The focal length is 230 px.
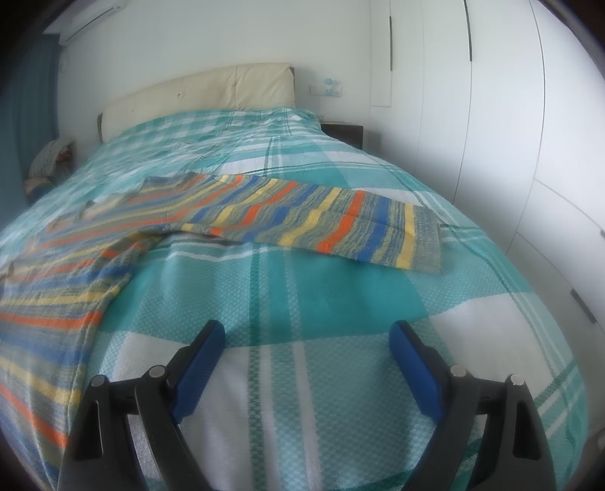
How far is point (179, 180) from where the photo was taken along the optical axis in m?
0.30

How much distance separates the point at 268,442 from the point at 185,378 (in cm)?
4.0

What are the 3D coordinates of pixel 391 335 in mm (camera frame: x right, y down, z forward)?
(40, 36, 103)

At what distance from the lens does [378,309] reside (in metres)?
0.12

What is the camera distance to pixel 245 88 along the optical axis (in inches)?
47.12

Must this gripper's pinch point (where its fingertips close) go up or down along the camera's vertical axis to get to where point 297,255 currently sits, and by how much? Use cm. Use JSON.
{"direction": "up", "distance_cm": 3.9}

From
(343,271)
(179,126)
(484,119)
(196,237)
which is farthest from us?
(179,126)

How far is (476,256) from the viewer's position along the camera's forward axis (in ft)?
0.52

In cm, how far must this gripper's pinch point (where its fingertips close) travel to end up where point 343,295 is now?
2.5

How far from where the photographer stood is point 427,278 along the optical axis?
0.14 metres

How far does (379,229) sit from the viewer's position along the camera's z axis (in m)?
0.18

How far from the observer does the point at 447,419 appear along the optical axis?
4.4cm

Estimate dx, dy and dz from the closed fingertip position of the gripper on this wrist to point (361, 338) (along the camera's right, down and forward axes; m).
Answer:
(0.025, 0.003, -0.021)

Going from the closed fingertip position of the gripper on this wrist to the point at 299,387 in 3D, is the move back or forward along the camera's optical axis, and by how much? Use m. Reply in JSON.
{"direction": "back", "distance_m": 0.041}

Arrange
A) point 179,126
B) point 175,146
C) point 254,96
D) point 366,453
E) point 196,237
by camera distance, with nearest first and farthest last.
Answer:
1. point 366,453
2. point 196,237
3. point 175,146
4. point 179,126
5. point 254,96

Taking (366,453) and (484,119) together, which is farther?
(484,119)

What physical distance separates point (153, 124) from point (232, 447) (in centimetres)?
173.6

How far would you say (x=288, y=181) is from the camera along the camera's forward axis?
0.855ft

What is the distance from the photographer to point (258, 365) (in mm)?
96

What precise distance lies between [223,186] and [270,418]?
10.21 inches

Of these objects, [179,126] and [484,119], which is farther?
[179,126]

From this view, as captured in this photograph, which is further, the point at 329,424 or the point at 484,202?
the point at 484,202

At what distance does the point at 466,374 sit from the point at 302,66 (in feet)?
6.26

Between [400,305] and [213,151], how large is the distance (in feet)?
1.79

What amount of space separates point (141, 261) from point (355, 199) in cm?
20.3

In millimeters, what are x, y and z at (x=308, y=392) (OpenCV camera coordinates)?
(0, 56, 86)

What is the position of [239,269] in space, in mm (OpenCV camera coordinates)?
(-44, 7, 146)
